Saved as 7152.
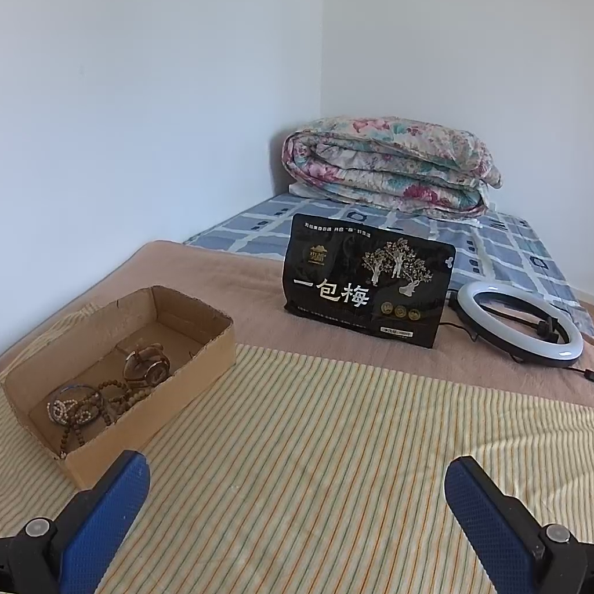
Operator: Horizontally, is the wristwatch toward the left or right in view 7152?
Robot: left
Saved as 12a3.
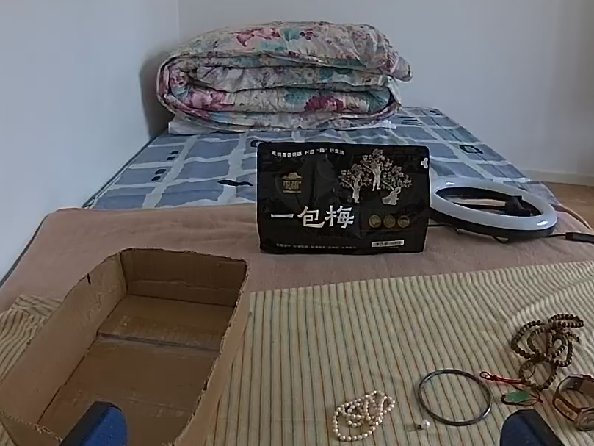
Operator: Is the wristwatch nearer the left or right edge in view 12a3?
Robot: right
